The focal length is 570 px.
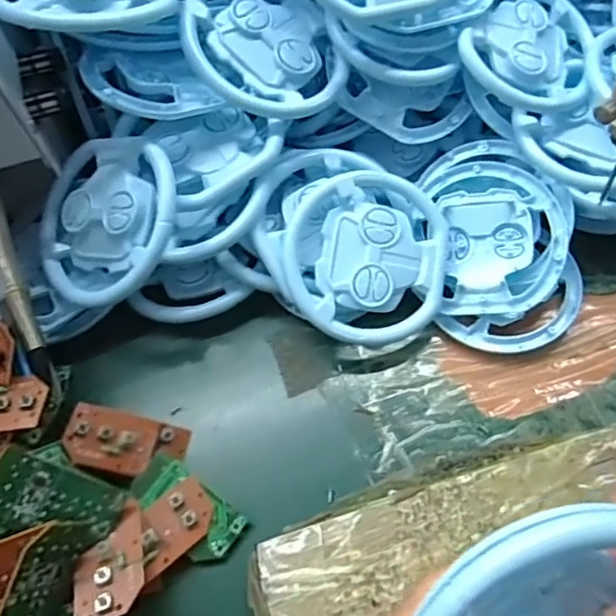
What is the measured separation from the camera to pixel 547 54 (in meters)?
0.343

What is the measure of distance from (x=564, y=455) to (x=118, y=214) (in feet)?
0.911

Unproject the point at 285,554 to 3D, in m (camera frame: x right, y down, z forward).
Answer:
(-0.008, 0.115, 0.293)

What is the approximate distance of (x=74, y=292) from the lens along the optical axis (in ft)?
1.169

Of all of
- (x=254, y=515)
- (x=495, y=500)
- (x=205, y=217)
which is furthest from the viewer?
(x=205, y=217)

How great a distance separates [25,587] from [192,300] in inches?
6.54

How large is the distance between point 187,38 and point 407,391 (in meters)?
0.244

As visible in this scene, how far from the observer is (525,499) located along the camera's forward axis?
0.953 ft

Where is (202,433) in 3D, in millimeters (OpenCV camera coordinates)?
(-57, 69, 346)

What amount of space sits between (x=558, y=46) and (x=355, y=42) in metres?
0.140

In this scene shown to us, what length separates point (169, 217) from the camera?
0.323 meters

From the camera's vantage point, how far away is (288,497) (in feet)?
1.075

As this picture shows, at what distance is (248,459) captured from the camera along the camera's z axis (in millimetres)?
336

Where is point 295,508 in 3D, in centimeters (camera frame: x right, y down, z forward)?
(-0.4, 10.5, 32.6)

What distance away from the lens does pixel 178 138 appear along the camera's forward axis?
14.00 inches

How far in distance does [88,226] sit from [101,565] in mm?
177

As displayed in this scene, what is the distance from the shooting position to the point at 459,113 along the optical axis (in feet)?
1.208

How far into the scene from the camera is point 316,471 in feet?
1.089

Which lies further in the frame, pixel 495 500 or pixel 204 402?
pixel 204 402

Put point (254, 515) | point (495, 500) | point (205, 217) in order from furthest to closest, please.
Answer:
1. point (205, 217)
2. point (254, 515)
3. point (495, 500)

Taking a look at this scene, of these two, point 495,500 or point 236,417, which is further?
point 236,417

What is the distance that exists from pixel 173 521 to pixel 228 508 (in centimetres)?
2.7
